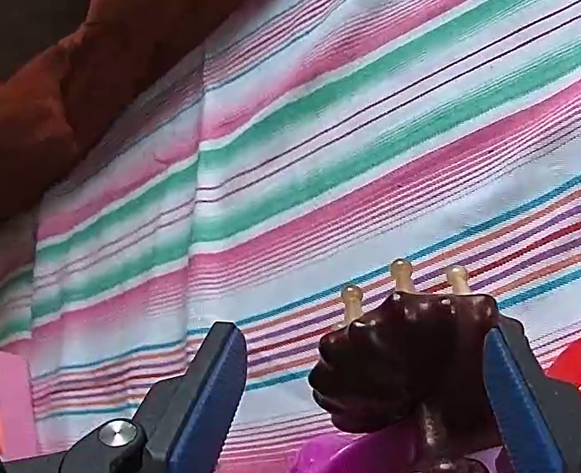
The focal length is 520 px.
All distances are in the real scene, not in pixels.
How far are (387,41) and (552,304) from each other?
14.9 cm

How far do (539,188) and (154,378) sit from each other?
20.5cm

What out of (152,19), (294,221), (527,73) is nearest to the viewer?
(527,73)

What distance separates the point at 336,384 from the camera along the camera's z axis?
0.13 meters

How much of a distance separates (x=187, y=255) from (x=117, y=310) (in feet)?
0.22

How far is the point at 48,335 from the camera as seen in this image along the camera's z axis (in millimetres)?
340

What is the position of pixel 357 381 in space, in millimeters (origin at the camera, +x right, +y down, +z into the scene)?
(17, 38, 131)

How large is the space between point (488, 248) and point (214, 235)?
0.14m

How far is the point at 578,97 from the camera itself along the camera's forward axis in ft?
0.53

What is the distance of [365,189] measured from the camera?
21.5 cm

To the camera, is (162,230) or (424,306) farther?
(162,230)

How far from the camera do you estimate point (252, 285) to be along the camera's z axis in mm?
237

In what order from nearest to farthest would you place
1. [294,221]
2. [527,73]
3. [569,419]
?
[569,419]
[527,73]
[294,221]

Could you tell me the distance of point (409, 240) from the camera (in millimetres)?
194

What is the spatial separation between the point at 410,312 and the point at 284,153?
144mm

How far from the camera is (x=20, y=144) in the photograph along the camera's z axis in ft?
1.23

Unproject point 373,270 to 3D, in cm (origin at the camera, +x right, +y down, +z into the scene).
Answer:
(3.2, 1.4, 20.0)

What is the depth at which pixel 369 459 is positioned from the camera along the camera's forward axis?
134mm

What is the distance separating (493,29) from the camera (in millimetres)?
198

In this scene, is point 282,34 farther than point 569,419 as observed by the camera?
Yes

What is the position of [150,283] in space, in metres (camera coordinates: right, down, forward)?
(-0.079, 0.027, 0.285)

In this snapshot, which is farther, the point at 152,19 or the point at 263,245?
the point at 152,19

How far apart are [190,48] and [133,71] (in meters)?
0.04
